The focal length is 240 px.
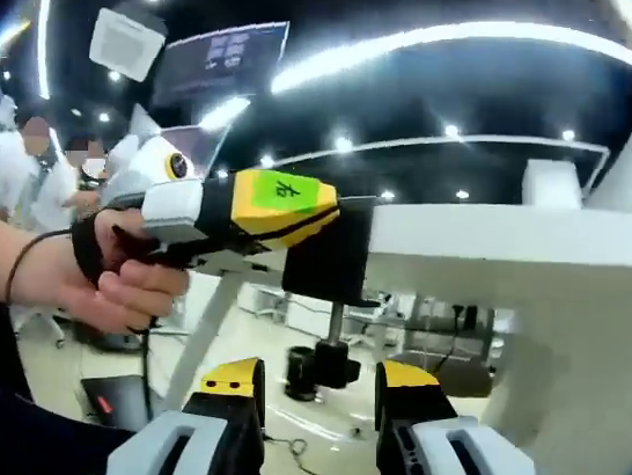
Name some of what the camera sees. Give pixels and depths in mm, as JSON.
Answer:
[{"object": "white desk", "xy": [497, 239], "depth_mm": 80}, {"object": "desk leg", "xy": [201, 336], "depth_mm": 525}, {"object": "black clamp fixture", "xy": [330, 255], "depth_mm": 121}]

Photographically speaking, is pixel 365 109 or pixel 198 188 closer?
pixel 198 188

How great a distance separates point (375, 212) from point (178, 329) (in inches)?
85.41

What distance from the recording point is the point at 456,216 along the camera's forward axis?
0.093 metres

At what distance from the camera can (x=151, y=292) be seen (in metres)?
0.126

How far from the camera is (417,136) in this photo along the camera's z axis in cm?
292.3

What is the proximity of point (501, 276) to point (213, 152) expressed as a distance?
776 millimetres

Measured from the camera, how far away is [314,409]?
3.580 feet

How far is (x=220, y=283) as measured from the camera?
564mm

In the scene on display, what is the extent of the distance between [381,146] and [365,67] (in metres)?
1.276

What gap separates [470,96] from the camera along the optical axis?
200.0 cm

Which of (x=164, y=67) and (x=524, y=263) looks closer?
(x=524, y=263)

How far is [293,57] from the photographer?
2.115 metres

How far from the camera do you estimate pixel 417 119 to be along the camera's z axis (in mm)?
2662

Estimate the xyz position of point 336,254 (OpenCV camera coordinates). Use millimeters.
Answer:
(10, 8, 120)

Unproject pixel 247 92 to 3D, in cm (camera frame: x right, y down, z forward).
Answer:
(-23.8, -49.7, 70.6)

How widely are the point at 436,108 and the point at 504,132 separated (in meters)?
0.984

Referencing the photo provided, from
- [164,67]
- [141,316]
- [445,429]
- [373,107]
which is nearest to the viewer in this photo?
[445,429]
